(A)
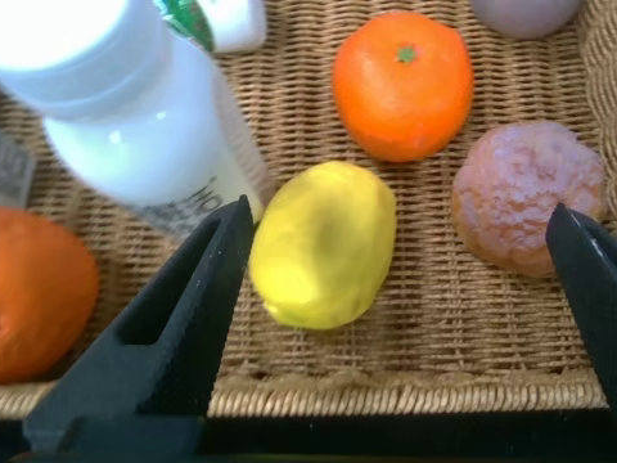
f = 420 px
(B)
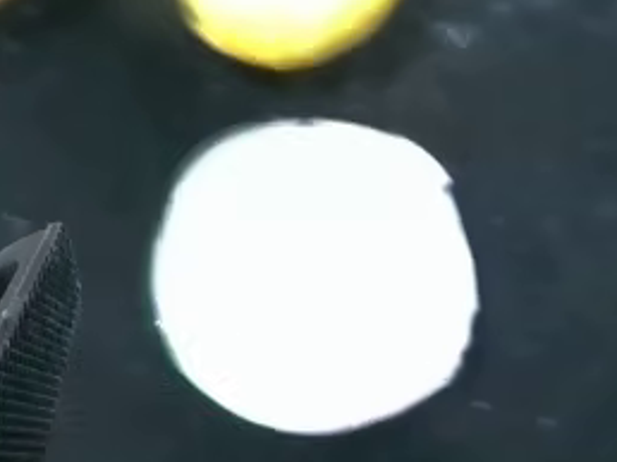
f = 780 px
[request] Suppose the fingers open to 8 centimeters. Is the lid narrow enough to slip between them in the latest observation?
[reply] No.
